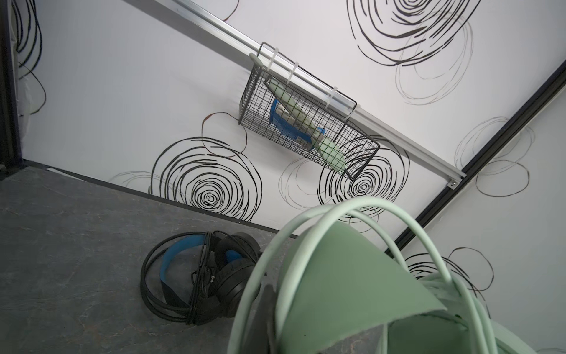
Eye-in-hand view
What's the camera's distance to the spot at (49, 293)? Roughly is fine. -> 29 cm
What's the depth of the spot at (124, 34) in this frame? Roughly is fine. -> 40 cm
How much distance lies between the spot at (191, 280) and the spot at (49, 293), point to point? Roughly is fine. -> 20 cm
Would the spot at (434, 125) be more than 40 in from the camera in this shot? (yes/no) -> no
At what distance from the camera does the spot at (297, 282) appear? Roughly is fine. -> 8 cm
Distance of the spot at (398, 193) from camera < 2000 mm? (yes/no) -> yes
